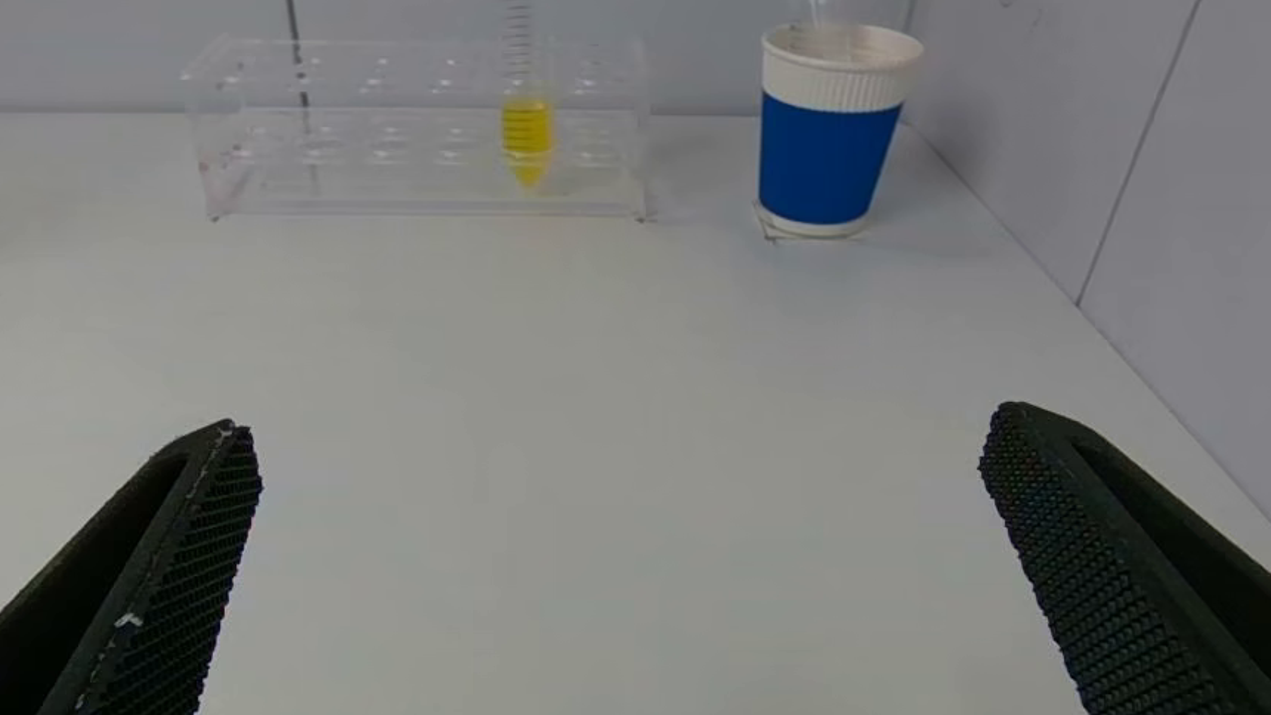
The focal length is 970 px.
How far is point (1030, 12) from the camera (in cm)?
48.7
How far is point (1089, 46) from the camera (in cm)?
43.6
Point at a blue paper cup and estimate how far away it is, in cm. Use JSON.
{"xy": [838, 68], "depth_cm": 44.1}
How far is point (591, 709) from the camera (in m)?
0.263
